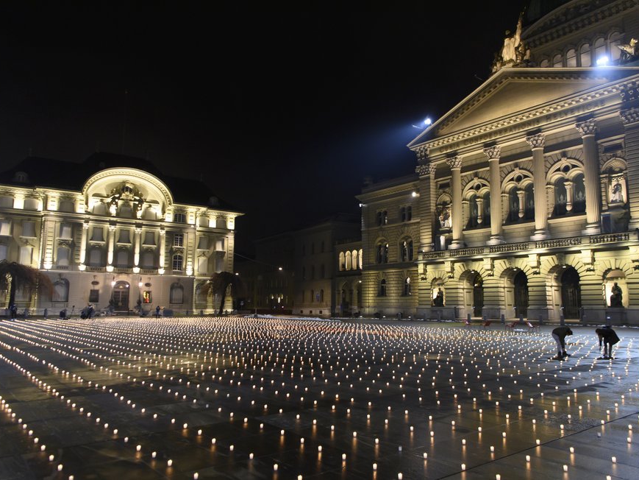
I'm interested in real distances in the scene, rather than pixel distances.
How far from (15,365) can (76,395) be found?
5.84 m

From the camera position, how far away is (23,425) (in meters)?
7.75

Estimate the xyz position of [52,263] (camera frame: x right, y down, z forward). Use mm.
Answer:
(-33553, 2918, 63595)

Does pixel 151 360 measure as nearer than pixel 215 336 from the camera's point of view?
Yes

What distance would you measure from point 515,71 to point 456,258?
1741 centimetres

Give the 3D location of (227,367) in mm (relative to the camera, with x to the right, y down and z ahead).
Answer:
(-2596, 3607, 14240)

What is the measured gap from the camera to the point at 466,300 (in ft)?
157

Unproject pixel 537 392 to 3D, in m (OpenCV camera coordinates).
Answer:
(4.60, 3.23, 10.57)

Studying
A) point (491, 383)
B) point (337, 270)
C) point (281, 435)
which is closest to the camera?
point (281, 435)

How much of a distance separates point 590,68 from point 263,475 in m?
42.0

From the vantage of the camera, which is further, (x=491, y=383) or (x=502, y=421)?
(x=491, y=383)

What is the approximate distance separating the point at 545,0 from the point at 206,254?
178 feet

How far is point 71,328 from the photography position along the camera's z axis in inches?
1310

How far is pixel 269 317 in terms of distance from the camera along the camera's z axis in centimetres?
5879

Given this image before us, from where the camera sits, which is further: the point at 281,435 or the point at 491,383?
the point at 491,383

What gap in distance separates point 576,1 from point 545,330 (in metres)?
36.5

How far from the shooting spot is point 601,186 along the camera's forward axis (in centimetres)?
3854

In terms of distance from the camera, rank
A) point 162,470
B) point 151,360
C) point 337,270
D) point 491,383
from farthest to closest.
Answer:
point 337,270, point 151,360, point 491,383, point 162,470

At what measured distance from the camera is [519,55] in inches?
1817

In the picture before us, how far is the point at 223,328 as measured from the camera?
3407 cm

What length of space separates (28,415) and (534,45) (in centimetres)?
5924

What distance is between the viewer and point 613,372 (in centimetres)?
1330

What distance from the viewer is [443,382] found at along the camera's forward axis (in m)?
11.9
